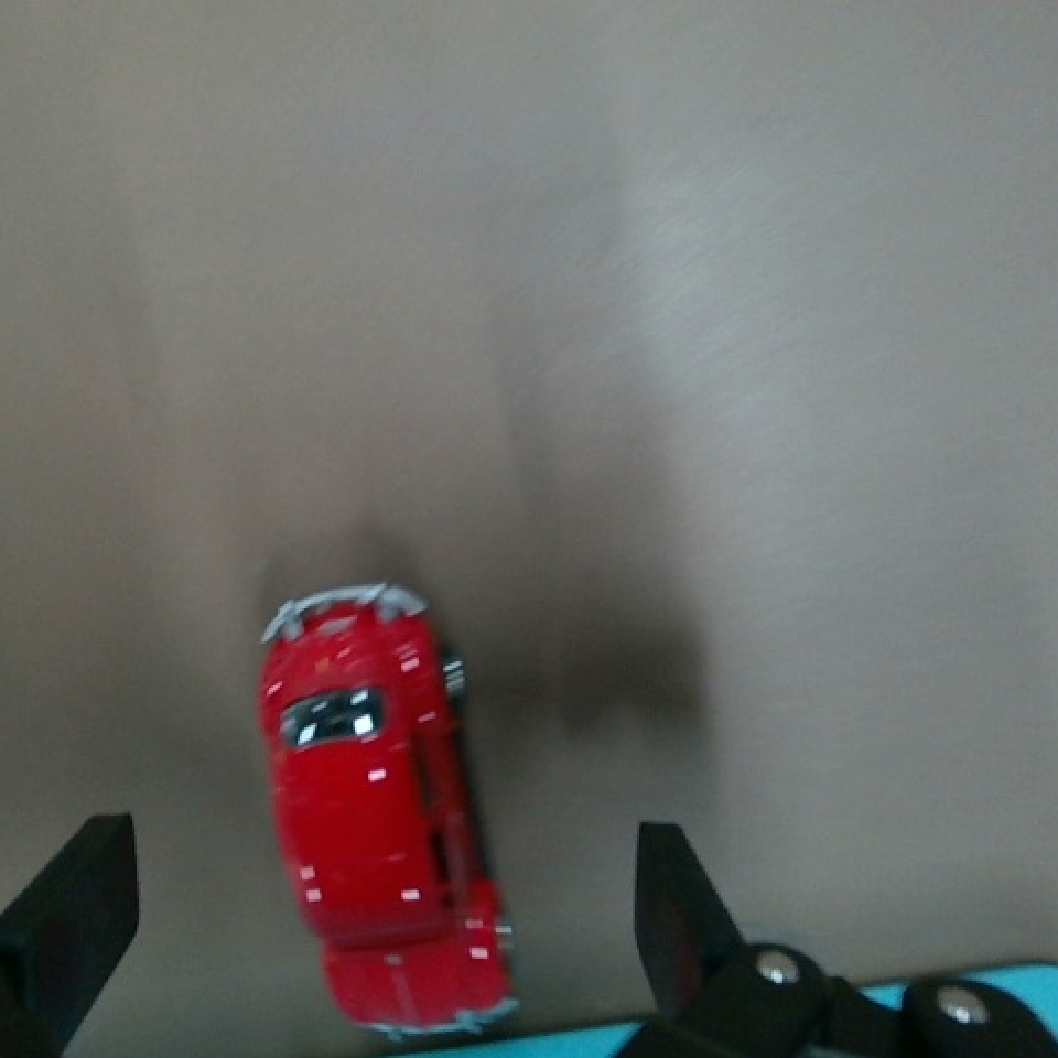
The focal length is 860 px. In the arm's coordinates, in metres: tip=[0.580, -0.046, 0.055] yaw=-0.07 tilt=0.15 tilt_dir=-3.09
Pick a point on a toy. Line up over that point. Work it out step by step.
Toy: pixel (360, 693)
Spot straight below the gripper: (417, 786)
Gap right in the image: about -0.013 m
Gap up in the image: about 0.020 m
Image right, in the arm's axes = (cos(yaw), sin(yaw)) = (cos(-0.07), sin(-0.07)) = (0.998, -0.070)
Image up, in the arm's axes = (-sin(yaw), cos(yaw)) = (0.070, 0.998)
Move = gap right * image right + gap up * image up = -0.013 * (0.998, -0.070) + 0.020 * (0.070, 0.998) = (-0.012, 0.021) m
Goal = tip + move = (0.580, -0.046) + (-0.012, 0.021) = (0.568, -0.025) m
Distance to move = sqrt((-0.012)^2 + 0.021^2) = 0.024 m
Lined up already (within 0.02 m)? 0.024 >= 0.02, so no
